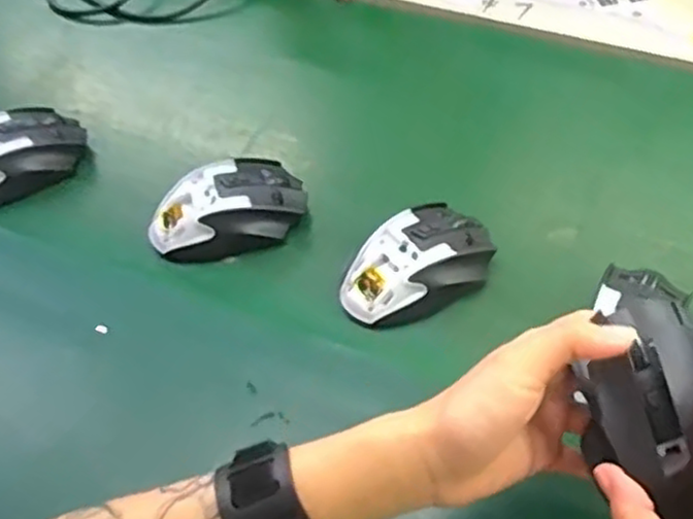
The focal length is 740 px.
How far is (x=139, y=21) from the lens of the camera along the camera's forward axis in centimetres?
79.8

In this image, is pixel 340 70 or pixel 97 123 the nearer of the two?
pixel 97 123

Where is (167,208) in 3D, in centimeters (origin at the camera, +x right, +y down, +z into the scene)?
(-13.2, -3.7, 57.2)

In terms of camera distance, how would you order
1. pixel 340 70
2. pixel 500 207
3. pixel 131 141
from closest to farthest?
pixel 131 141 < pixel 340 70 < pixel 500 207

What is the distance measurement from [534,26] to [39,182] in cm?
47.3

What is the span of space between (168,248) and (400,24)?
0.38 m

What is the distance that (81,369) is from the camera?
1.733 ft

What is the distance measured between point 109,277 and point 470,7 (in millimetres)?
436

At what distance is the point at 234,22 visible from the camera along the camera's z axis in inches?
29.95

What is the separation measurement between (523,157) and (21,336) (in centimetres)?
58.1

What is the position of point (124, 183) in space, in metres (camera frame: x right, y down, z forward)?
(-0.180, -0.060, 0.632)

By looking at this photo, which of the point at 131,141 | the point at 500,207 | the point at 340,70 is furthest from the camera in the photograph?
the point at 500,207

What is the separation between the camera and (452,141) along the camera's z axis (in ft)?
2.85

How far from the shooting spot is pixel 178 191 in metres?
0.57

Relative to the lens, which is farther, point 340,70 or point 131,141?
point 340,70

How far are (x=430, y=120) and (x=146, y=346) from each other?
44.8cm

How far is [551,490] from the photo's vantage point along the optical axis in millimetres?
419

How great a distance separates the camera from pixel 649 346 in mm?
333

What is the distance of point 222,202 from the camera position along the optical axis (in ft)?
1.81

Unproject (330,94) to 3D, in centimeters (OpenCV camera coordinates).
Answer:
(-1.4, -17.3, 80.5)

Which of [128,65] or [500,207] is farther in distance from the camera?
[500,207]

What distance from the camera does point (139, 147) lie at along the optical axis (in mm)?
664

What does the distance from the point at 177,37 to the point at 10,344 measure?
0.35 metres
